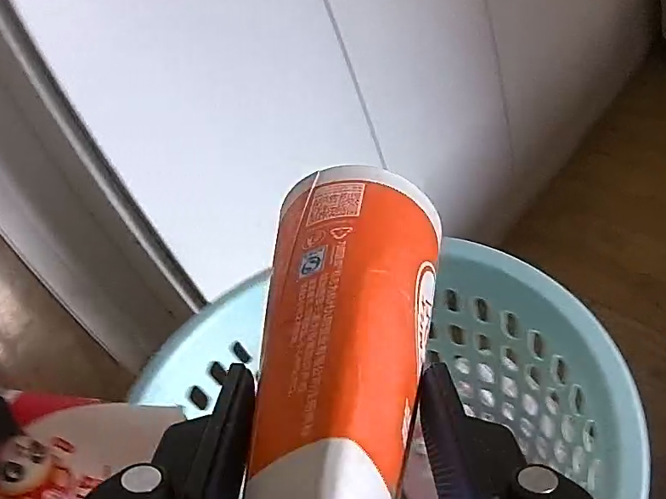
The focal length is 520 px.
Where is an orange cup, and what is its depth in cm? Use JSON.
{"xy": [358, 234], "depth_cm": 11.8}
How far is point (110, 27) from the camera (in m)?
0.455
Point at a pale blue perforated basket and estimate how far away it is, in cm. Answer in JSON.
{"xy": [528, 356], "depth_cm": 27.4}
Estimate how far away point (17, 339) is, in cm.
169.0
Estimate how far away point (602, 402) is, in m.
0.201
